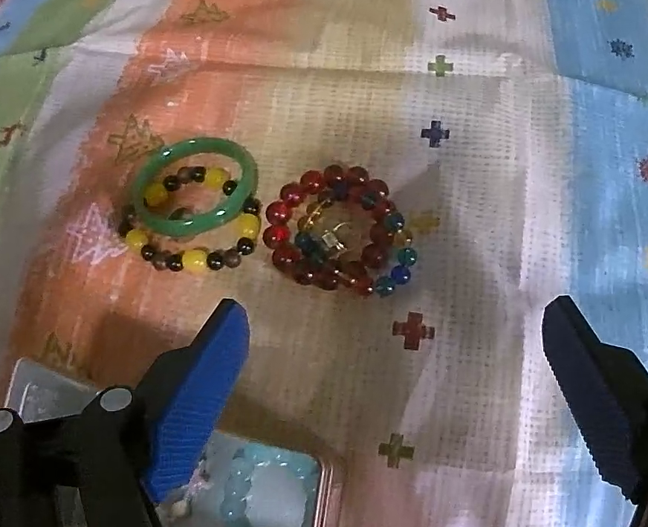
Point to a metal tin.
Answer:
[323,523]

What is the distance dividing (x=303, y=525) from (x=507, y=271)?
0.160 m

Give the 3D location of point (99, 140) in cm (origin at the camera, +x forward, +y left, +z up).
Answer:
(28.1, 15.8, 7.7)

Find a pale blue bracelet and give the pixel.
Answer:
(249, 516)

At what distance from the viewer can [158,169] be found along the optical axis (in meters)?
0.268

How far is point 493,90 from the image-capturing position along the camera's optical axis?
0.834ft

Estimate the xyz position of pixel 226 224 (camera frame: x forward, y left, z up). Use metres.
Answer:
(0.252, 0.055, 0.020)

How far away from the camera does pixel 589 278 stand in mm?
213

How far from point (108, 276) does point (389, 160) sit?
6.99 inches

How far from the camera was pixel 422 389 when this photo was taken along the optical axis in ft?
0.666

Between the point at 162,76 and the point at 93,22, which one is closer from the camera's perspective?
the point at 162,76

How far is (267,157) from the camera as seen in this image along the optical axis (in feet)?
0.874

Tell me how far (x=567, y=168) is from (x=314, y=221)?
0.148 m

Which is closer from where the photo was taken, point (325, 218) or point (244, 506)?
point (244, 506)

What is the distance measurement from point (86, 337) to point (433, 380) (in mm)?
188

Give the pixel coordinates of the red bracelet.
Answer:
(285, 212)

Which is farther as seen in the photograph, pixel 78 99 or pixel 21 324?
pixel 78 99

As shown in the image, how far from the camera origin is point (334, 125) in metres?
0.265

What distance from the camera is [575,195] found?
0.742 feet

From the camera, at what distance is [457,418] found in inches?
7.61
